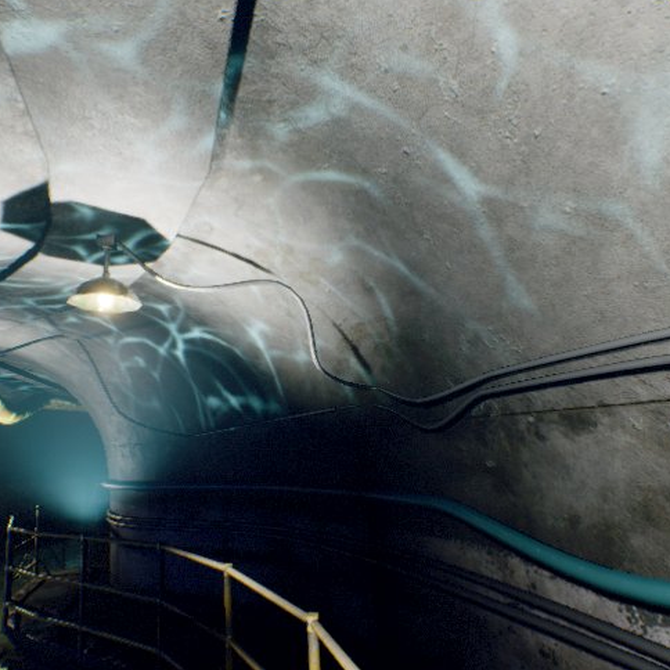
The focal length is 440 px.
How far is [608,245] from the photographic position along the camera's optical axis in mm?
1830

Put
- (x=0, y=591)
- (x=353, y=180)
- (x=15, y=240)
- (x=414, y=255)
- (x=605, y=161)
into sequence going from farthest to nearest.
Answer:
(x=0, y=591) > (x=15, y=240) > (x=414, y=255) > (x=353, y=180) > (x=605, y=161)

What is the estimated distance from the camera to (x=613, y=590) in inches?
77.2

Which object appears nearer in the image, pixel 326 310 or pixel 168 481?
pixel 326 310

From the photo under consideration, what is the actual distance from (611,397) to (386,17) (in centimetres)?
190

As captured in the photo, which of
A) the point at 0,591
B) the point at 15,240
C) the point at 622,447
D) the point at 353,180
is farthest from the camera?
the point at 0,591

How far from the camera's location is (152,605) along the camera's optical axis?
240 inches

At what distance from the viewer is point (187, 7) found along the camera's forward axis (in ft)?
5.60

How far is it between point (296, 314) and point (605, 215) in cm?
275

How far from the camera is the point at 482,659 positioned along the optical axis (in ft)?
9.60

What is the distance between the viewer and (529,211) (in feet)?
6.61

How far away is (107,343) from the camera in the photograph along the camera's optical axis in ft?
19.5

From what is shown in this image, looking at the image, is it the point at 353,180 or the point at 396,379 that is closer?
the point at 353,180

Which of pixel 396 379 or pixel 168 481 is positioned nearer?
pixel 396 379

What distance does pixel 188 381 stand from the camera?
5.84 metres

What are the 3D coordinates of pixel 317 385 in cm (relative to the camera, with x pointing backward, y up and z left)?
(-450, -53, 17)

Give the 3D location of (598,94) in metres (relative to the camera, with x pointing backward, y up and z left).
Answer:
(-1.53, 0.82, -0.91)

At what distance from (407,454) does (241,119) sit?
2.70 metres

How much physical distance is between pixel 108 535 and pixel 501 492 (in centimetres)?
1290

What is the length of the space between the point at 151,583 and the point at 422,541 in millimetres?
4705

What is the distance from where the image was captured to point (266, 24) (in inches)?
73.9

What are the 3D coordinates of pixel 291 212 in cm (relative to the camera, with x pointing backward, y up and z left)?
(-304, 81, 28)

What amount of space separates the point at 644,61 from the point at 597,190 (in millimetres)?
458
